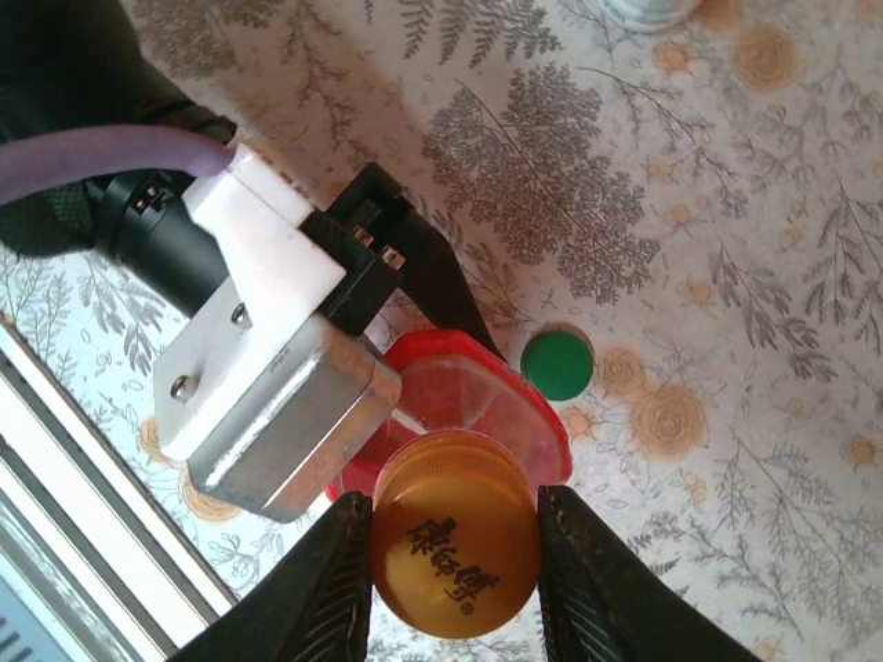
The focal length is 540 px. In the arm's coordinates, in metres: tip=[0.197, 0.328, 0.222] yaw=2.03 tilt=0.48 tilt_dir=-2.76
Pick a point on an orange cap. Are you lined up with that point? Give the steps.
Orange cap: at (455, 545)
Going straight down, the gripper lands at: (454, 515)
Error right in the picture ≈ 0.000 m
Error up in the picture ≈ -0.003 m
Picture right, in the arm's axes = (cos(yaw), sin(yaw)) = (cos(2.03), sin(2.03)) = (-0.443, 0.896)
Picture up, in the arm's axes = (-sin(yaw), cos(yaw)) = (-0.896, -0.443)
Move = error right × picture right + error up × picture up = 0.000 × (-0.443, 0.896) + (-0.003) × (-0.896, -0.443) = (0.003, 0.001) m
New position = tip + move = (0.197, 0.328) + (0.003, 0.001) = (0.200, 0.329) m
Distance to move = √(0.003² + 0.001²) = 0.003 m
Lined up (within 0.02 m)? 0.003 < 0.02, so yes
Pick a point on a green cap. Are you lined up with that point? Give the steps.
Green cap: at (558, 362)
Going straight down, the gripper lands at: (454, 515)
Error right in the picture ≈ 0.069 m
Error up in the picture ≈ 0.020 m
Picture right, in the arm's axes = (cos(yaw), sin(yaw)) = (cos(2.03), sin(2.03)) = (-0.443, 0.896)
Picture up, in the arm's axes = (-sin(yaw), cos(yaw)) = (-0.896, -0.443)
Move = error right × picture right + error up × picture up = 0.069 × (-0.443, 0.896) + 0.020 × (-0.896, -0.443) = (-0.048, 0.053) m
New position = tip + move = (0.197, 0.328) + (-0.048, 0.053) = (0.149, 0.381) m
Distance to move = √((-0.048)² + 0.053²) = 0.072 m
Lined up (within 0.02 m)? 0.072 ≥ 0.02, so no
